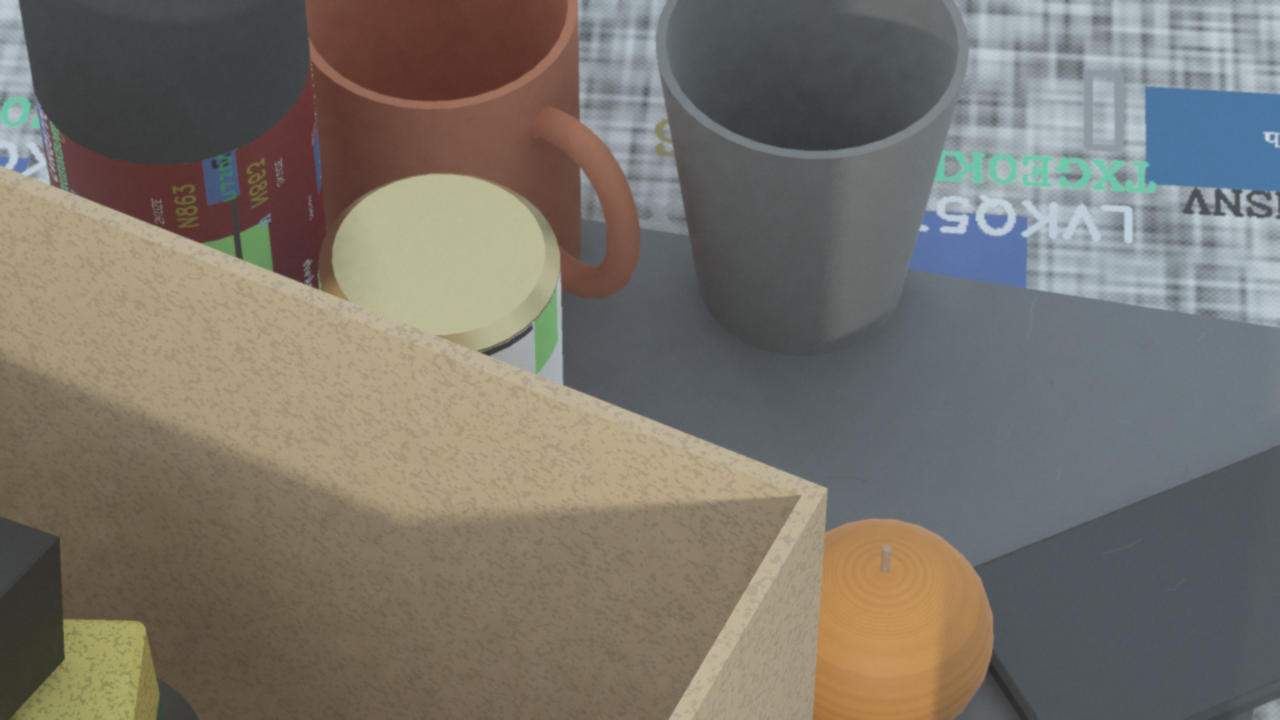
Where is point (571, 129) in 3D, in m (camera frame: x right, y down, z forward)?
(-0.020, -0.067, 1.117)

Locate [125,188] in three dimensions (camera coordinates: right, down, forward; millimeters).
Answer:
(-139, -46, 1040)

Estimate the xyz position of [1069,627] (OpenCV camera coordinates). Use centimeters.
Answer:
(12.4, 7.7, 110.8)

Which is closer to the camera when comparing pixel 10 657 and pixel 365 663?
pixel 10 657

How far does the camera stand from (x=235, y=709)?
106.9 centimetres

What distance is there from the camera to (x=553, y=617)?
0.958 metres

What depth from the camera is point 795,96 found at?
46.84 inches

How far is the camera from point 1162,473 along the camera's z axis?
115.4cm

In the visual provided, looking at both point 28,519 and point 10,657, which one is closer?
point 10,657

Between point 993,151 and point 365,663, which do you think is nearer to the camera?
point 365,663

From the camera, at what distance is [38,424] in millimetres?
1007

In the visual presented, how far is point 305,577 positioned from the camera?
1.000 meters

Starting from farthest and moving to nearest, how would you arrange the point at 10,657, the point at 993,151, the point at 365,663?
the point at 993,151 > the point at 365,663 > the point at 10,657

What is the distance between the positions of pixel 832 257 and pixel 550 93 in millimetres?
97

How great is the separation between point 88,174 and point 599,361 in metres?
0.201

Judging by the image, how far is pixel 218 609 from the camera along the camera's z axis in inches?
40.67

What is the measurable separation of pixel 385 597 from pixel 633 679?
0.235 feet

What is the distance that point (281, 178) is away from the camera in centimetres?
105.7

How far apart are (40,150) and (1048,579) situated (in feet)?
1.173

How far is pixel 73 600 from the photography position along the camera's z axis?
1067 mm

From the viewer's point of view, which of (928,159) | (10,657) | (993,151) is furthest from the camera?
(993,151)

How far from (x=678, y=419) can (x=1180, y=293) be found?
0.165 metres

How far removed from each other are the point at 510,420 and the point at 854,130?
31.7cm
